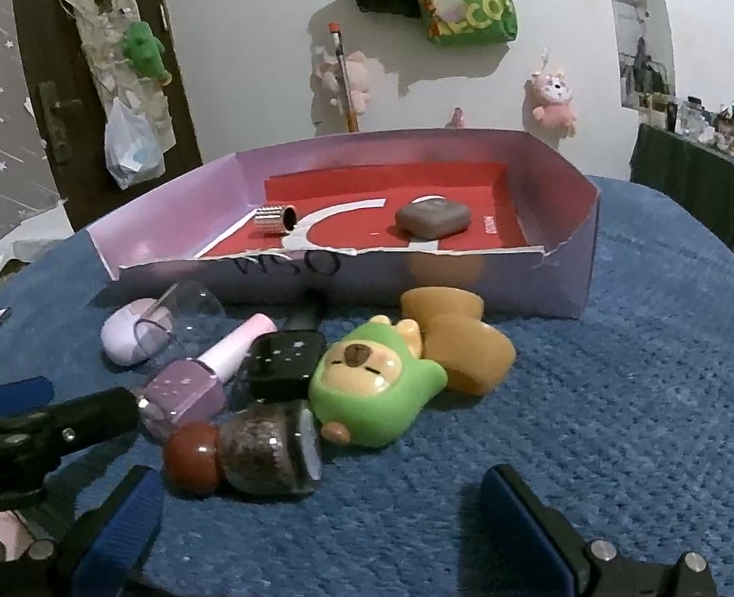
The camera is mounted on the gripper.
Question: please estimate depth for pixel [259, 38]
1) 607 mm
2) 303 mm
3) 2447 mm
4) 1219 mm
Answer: 4

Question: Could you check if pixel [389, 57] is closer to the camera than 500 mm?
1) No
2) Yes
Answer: 1

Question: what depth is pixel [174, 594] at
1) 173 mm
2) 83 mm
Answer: 2

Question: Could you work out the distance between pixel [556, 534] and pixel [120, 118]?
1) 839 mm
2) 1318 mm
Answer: 2

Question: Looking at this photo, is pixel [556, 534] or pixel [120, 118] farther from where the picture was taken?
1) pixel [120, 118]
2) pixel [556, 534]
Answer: 1

